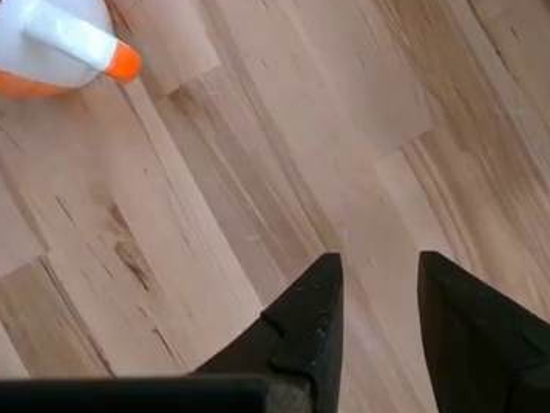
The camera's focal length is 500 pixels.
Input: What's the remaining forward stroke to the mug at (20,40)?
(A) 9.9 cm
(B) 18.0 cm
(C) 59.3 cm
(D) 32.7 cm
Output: A
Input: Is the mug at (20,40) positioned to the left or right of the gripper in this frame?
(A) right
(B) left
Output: B
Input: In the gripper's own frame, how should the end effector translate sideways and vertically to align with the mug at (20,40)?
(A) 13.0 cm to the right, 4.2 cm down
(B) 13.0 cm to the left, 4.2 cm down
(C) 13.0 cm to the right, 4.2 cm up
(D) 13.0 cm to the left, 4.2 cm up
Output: D
